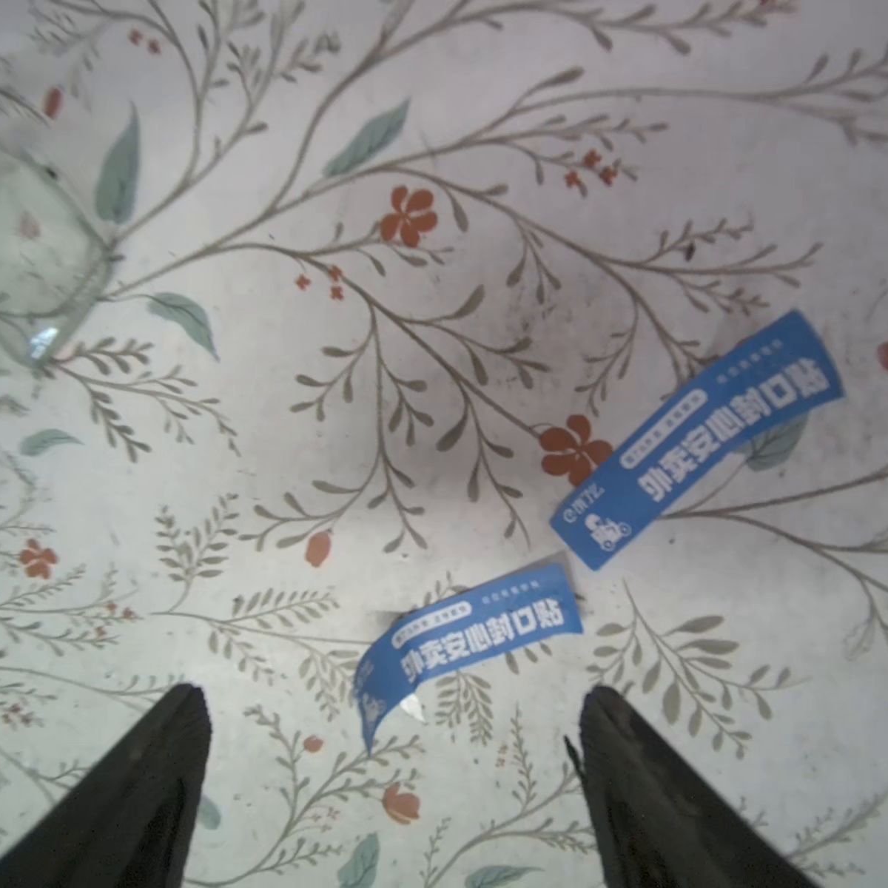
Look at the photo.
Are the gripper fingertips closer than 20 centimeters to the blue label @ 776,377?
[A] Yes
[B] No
A
